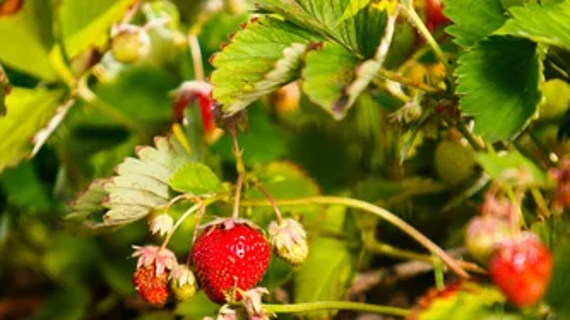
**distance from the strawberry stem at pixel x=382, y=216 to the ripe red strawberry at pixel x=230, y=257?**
about 2.4 inches

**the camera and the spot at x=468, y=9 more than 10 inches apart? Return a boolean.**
true

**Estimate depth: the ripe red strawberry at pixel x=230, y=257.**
about 24.2 inches

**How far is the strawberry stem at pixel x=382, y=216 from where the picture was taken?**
about 25.3 inches

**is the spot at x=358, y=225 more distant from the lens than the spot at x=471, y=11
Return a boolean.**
true

